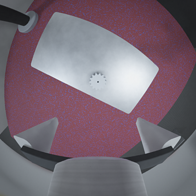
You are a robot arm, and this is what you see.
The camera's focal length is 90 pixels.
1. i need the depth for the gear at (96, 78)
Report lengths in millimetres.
roughly 250 mm
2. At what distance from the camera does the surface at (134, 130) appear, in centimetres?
roughly 36.6 cm
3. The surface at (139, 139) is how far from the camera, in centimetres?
roughly 39.7 cm
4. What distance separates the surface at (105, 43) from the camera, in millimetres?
roughly 224 mm
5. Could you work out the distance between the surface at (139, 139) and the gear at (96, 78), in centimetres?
roughly 38.3 cm
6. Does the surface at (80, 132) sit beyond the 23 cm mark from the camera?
yes
